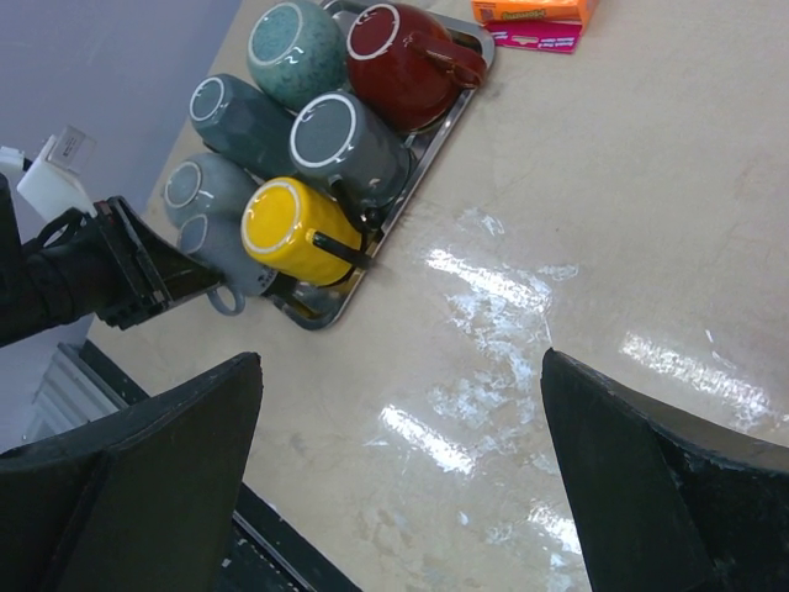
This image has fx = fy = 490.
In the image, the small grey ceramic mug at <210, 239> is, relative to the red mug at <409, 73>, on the left.
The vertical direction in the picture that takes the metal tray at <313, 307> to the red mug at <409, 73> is up.
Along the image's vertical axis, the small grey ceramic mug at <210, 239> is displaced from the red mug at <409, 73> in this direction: down.
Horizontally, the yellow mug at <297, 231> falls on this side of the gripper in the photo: left
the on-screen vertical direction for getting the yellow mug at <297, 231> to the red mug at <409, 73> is up
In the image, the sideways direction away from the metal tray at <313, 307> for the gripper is right.
